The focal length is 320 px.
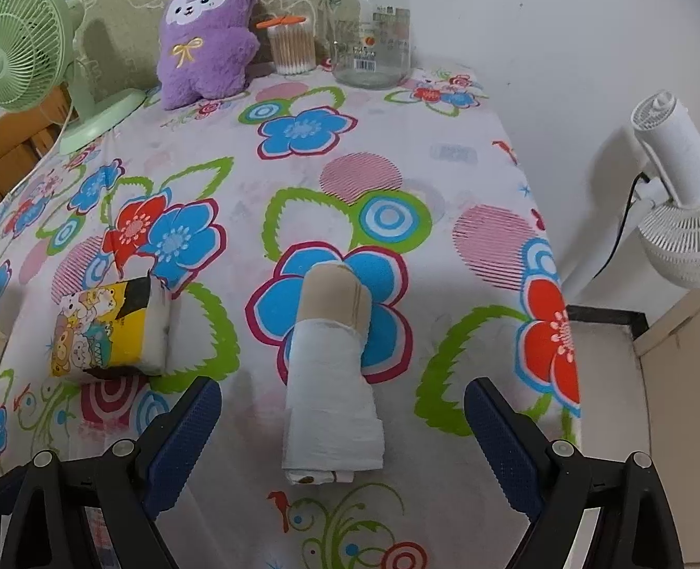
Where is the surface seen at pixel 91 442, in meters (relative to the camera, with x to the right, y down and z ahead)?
(-0.133, 0.081, 0.110)

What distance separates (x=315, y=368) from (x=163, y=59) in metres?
0.409

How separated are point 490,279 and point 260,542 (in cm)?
16.2

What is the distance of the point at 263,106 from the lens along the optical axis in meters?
0.283

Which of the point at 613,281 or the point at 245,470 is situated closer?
the point at 245,470

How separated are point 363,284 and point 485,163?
147 millimetres

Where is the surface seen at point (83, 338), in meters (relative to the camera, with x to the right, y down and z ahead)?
(-0.131, 0.026, 0.116)

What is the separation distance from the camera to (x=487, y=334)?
0.456ft

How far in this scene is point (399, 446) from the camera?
11.4cm

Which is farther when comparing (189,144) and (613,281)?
(613,281)

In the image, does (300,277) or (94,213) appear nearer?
(300,277)

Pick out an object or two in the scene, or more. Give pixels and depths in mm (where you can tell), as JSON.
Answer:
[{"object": "purple plush toy", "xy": [209, 35], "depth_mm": 258}, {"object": "tan core", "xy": [334, 295], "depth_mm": 136}, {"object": "white floor fan", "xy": [694, 207]}]

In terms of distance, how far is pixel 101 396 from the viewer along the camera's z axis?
125mm

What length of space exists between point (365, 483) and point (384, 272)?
0.099m

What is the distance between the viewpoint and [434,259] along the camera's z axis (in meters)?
0.164

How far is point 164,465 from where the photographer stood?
64 mm

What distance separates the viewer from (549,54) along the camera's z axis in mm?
306

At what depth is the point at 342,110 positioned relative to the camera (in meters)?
0.263
